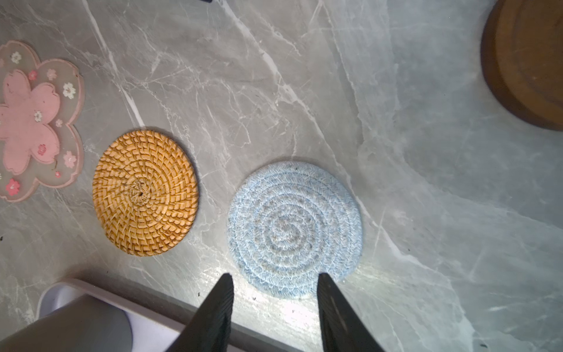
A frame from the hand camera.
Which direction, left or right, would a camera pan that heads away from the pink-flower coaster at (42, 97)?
Right
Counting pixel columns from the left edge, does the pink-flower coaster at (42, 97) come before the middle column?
Yes
